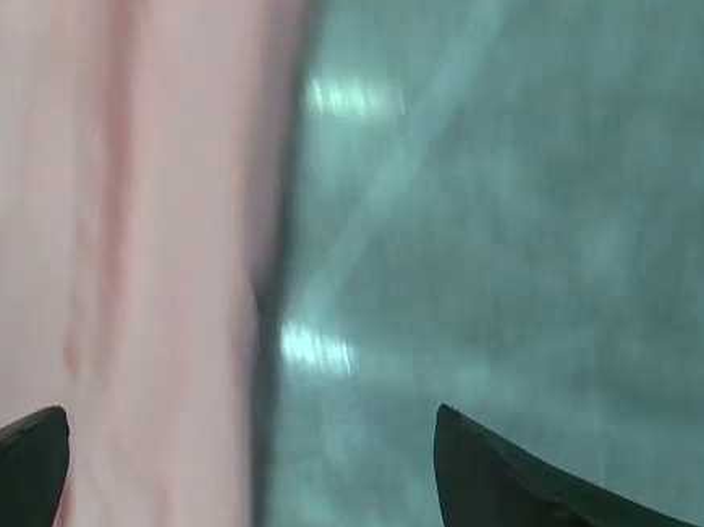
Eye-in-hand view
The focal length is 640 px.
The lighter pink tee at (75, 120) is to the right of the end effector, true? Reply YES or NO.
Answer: NO.
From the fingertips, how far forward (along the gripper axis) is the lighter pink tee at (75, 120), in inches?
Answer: Something like 5.7 inches.
